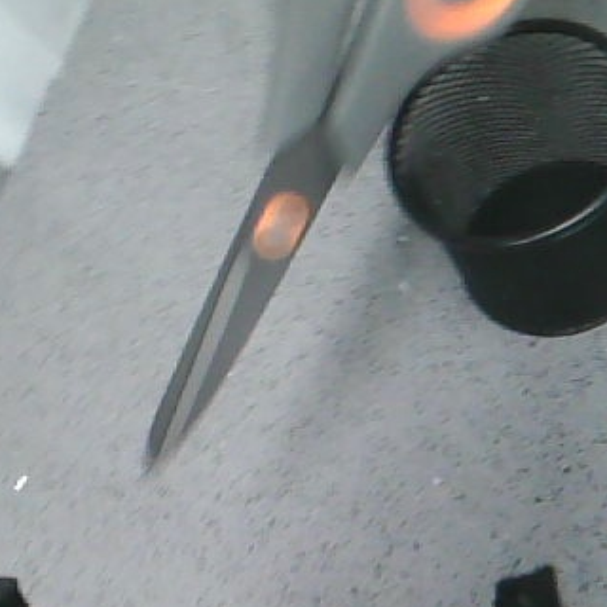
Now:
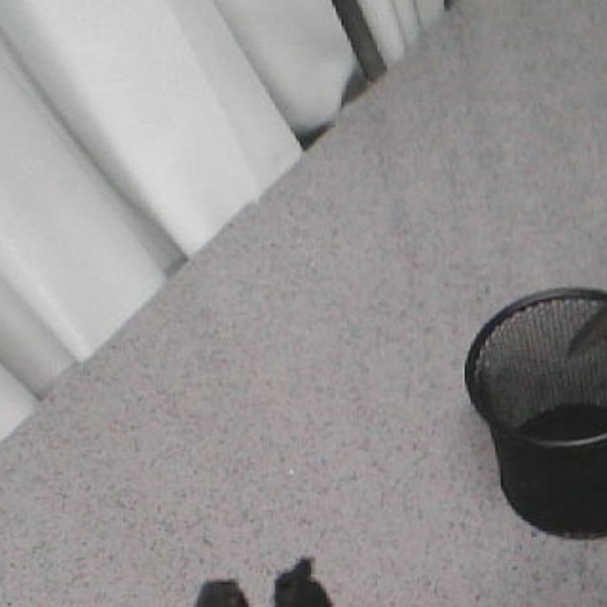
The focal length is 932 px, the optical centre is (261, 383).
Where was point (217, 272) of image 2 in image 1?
[51, 175]
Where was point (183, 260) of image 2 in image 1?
[4, 175]
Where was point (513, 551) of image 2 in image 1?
[516, 372]
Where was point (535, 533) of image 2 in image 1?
[534, 342]
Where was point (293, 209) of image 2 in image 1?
[108, 67]
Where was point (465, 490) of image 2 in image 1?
[435, 322]
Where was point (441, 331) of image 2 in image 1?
hidden
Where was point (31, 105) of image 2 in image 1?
out of view
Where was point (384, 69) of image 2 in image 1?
out of view
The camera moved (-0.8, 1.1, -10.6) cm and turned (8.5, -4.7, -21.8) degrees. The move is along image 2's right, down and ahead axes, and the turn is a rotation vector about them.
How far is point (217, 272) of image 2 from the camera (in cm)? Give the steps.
In image 1: (51, 175)
Lens distortion: small
Without the rotation = (51, 175) rotated by (-8.5, 4.7, 21.8) degrees = (196, 269)
Disparity in x = 196 − 217 = -21 px
Pixels from centre = 196 − 261 = -65 px
Depth = (focal length × move right − pixels from centre × move ahead) ÷ disparity = (932 × (-0.8) − (-65) × (-10.6)) ÷ (-21) = (-745.6 − 689) ÷ (-21) = -1434.6 ÷ (-21) = 68.3 cm
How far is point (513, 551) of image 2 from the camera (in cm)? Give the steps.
In image 1: (516, 372)
Lens distortion: small
Without the rotation = (516, 372) rotated by (-8.5, 4.7, 21.8) degrees = (562, 624)
Disparity in y = 624 − 551 = 73 px
Pixels from centre = 624 − 383 = 241 px
Depth = (focal length × move down − pixels from centre × move ahead) ÷ disparity = (932 × 1.1 − 241 × (-10.6)) ÷ 73 = (1025.2 − (-2554.6)) ÷ 73 = 3579.8 ÷ 73 = 49.0 cm
